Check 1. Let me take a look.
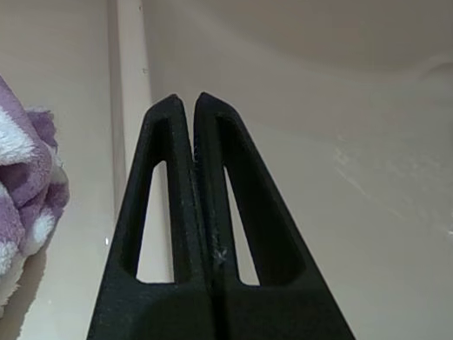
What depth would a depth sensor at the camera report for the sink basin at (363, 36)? 19 inches
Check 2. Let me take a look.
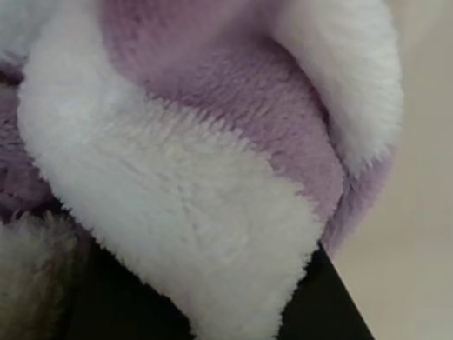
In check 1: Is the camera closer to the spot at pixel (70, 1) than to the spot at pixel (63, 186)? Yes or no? no
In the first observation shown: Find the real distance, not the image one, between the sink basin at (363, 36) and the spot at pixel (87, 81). 9 inches
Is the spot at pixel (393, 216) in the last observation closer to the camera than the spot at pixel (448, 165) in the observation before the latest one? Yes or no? yes
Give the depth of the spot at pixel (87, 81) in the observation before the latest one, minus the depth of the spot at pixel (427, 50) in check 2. 7 inches
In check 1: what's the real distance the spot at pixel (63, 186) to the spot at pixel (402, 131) 11 inches
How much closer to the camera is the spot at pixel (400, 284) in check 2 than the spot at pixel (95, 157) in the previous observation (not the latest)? 5 inches
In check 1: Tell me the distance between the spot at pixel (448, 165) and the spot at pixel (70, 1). 12 inches
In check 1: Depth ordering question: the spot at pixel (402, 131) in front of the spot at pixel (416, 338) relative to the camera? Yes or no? no
